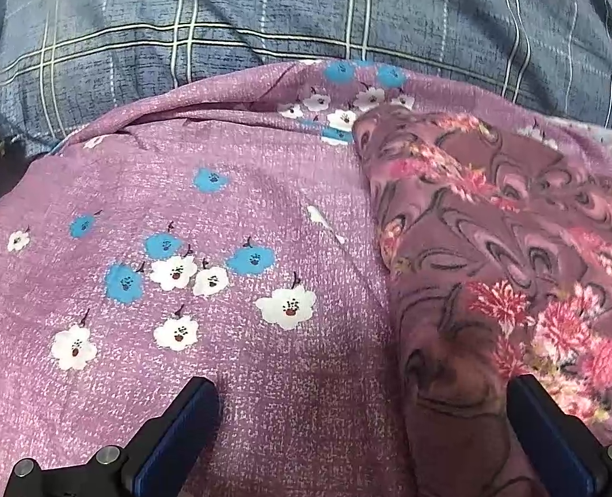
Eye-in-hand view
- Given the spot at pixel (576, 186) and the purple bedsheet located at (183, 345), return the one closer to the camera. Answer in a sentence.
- Out of the spot at pixel (576, 186) and the purple bedsheet located at (183, 345), closest to the camera is the purple bedsheet located at (183, 345).
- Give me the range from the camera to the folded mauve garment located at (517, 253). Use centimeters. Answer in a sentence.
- From where the picture was taken, the folded mauve garment located at (517, 253) is about 11.6 cm away.
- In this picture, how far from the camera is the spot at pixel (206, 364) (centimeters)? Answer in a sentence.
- Measured from the camera, the spot at pixel (206, 364) is 13.0 cm away.
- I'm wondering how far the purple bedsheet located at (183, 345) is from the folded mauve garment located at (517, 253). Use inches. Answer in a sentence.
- The straight-line distance between the folded mauve garment located at (517, 253) and the purple bedsheet located at (183, 345) is 5.4 in.
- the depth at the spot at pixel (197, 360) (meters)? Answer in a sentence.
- Measured from the camera, the spot at pixel (197, 360) is 0.130 m away.
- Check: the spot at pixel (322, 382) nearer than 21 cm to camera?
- Yes
